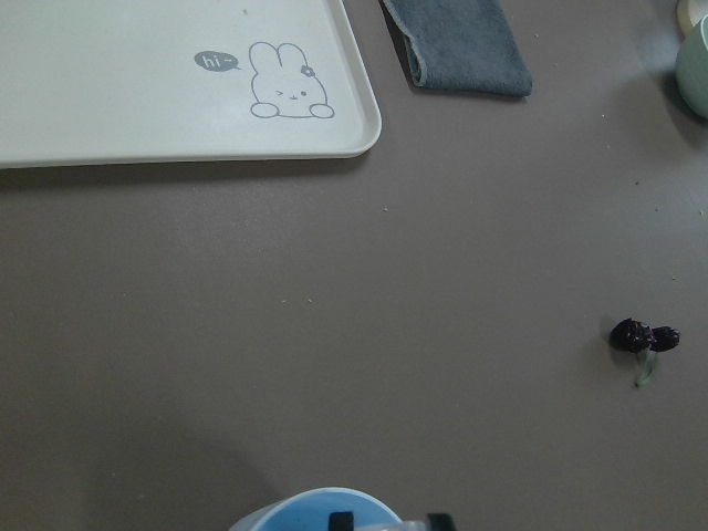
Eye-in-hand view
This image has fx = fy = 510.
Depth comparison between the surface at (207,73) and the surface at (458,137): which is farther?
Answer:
The surface at (458,137).
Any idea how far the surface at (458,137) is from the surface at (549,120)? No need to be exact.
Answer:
11 centimeters.
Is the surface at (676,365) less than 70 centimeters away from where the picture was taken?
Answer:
Yes.
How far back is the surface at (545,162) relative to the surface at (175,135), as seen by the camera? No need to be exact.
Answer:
13 centimeters.
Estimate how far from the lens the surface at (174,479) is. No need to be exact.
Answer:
24 centimeters.
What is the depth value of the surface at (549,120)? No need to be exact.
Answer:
46 centimeters.
